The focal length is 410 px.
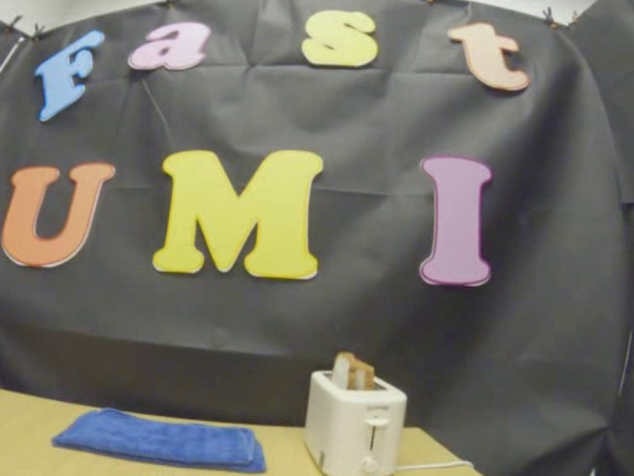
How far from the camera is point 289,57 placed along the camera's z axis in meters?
0.943

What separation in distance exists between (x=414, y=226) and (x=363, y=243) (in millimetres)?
111

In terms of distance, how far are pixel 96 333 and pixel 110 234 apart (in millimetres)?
246

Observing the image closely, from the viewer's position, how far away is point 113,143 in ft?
2.890

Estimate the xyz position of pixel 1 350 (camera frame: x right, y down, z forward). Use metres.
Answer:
(-0.761, 0.261, 0.745)

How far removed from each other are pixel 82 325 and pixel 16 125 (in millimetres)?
706

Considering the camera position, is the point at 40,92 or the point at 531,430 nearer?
the point at 531,430

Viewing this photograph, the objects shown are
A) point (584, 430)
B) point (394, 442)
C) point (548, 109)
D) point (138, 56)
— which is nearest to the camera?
point (394, 442)

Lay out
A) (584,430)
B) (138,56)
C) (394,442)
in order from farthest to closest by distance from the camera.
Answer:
(138,56) → (584,430) → (394,442)

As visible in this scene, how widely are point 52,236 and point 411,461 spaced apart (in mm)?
940

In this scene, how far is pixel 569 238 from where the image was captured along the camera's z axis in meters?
0.800

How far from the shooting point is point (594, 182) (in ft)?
2.654

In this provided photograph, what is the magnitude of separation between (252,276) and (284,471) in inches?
16.92

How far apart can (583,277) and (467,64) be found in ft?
2.055

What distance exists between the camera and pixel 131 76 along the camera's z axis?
93.2 centimetres

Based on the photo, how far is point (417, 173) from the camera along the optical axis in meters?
0.849

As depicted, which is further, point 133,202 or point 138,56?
point 138,56

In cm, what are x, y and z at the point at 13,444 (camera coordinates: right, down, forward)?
(-50.4, 35.5, 45.6)

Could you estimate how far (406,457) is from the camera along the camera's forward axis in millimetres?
653

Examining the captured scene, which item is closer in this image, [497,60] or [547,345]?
[547,345]

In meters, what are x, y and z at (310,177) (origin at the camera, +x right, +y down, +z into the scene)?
(-0.010, -0.145, 0.854)

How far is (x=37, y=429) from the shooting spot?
548 mm

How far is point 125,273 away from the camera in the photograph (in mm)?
802
